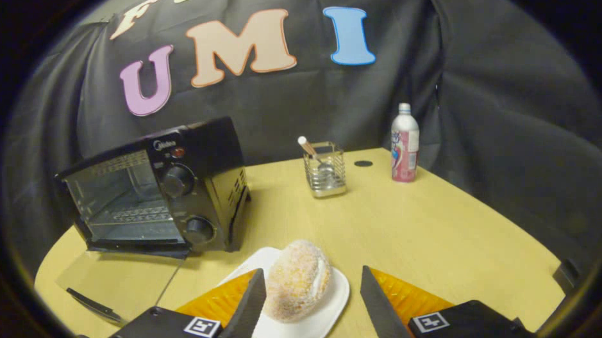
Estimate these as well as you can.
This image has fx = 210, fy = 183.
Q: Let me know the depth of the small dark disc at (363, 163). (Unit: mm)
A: roughly 584 mm
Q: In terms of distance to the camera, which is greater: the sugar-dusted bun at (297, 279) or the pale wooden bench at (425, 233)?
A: the pale wooden bench
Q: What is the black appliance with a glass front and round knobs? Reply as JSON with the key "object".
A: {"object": "toaster oven"}
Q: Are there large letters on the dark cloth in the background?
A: Yes, there are large coloured letters on the dark cloth.
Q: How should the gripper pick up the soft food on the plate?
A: Grip it gently, without squashing it.
